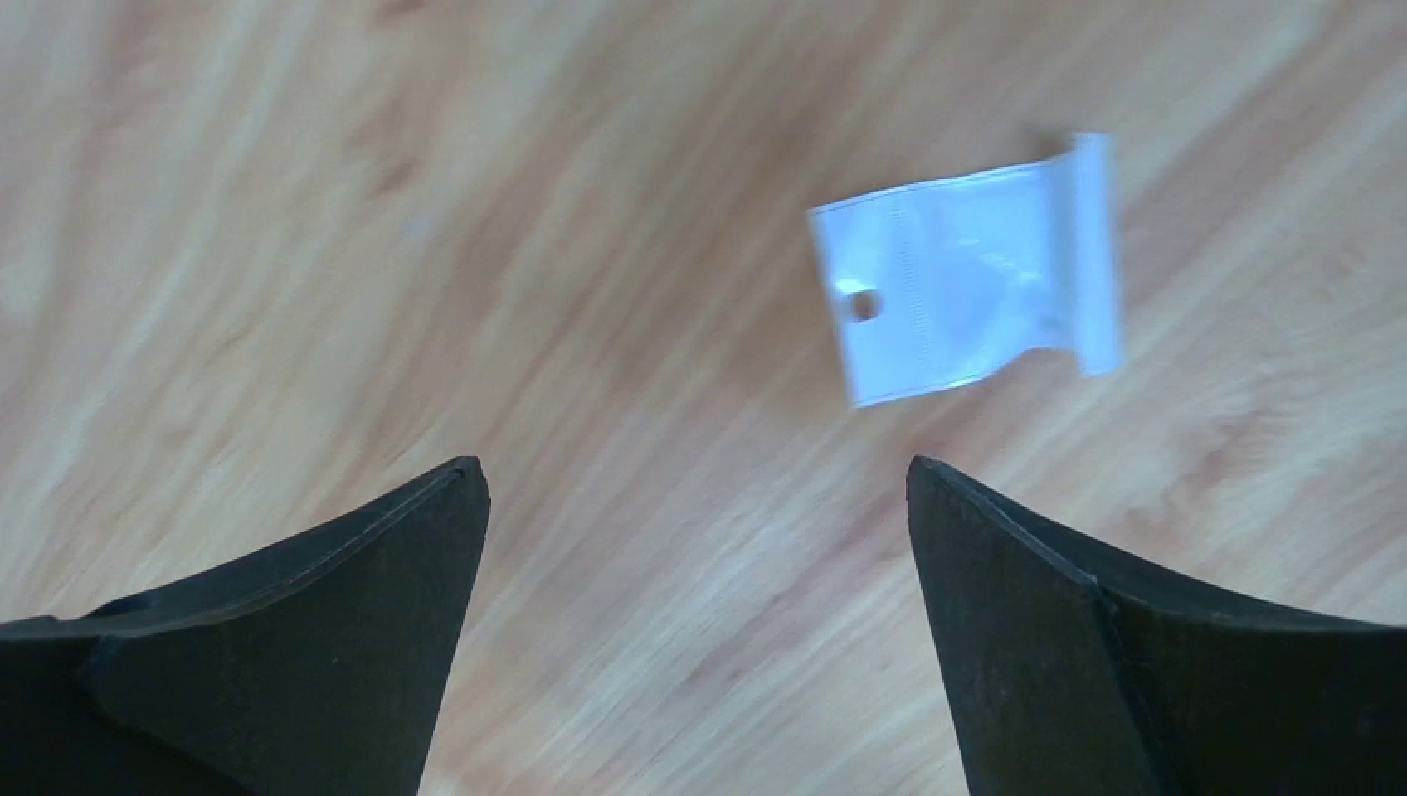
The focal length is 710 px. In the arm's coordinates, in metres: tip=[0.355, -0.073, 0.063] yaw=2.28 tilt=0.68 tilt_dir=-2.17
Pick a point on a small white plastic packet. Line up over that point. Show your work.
Small white plastic packet: at (969, 261)
Spot straight below the gripper: (711, 420)
Gap right in the picture ~ 0.063 m
Gap up in the picture ~ 0.043 m
Picture right, in the arm's axes = (cos(yaw), sin(yaw)) = (cos(2.28), sin(2.28)) = (-0.651, 0.759)
Picture up, in the arm's axes = (-sin(yaw), cos(yaw)) = (-0.759, -0.651)
Move = gap right * picture right + gap up * picture up = 0.063 * (-0.651, 0.759) + 0.043 * (-0.759, -0.651) = (-0.074, 0.020) m
Goal = tip + move = (0.355, -0.073) + (-0.074, 0.020) = (0.281, -0.053) m
Distance to move = sqrt((-0.074)**2 + 0.020**2) = 0.077 m
Lined up to begin with (within 0.02 m)? 0.077 >= 0.02, so no
